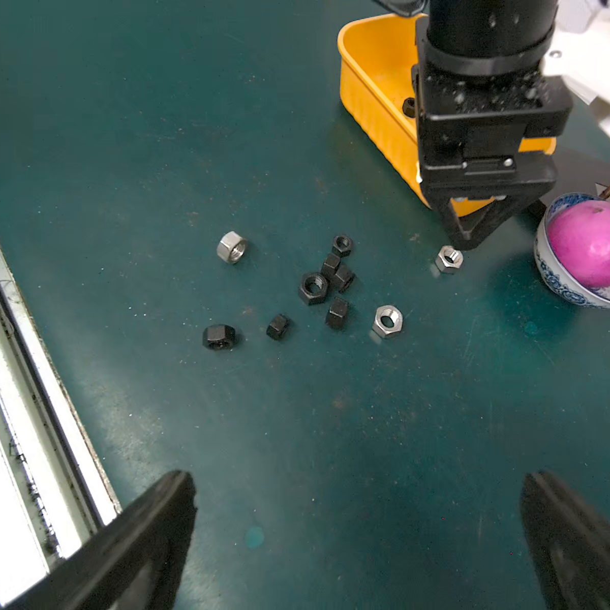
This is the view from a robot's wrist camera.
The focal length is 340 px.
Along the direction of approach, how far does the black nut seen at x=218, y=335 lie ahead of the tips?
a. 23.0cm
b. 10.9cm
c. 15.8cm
c
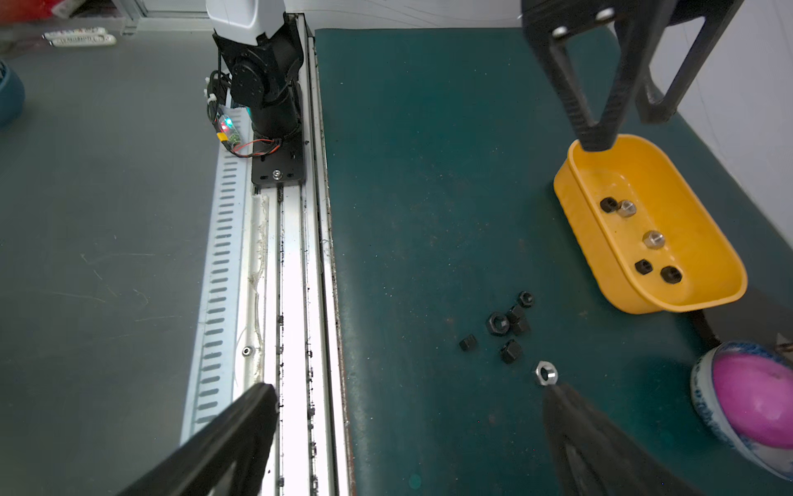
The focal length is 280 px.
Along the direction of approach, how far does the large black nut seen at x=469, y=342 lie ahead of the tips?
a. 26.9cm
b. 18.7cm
b
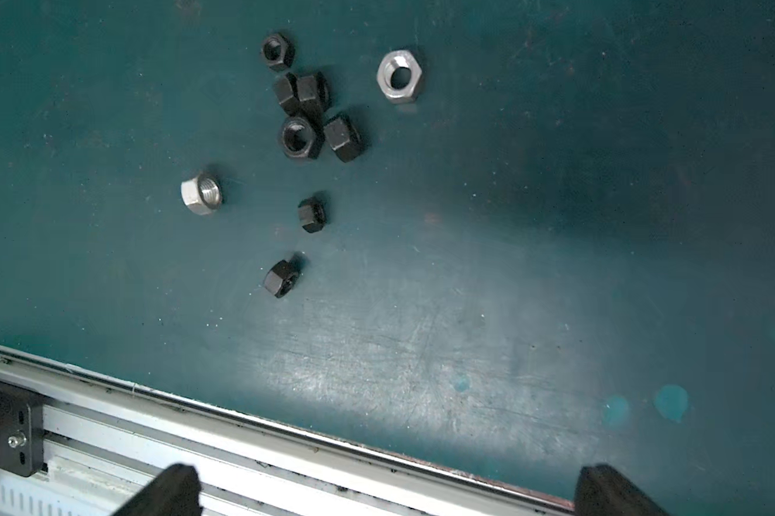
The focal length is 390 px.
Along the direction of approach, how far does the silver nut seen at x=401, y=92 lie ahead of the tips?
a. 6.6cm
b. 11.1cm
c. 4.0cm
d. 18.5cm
d
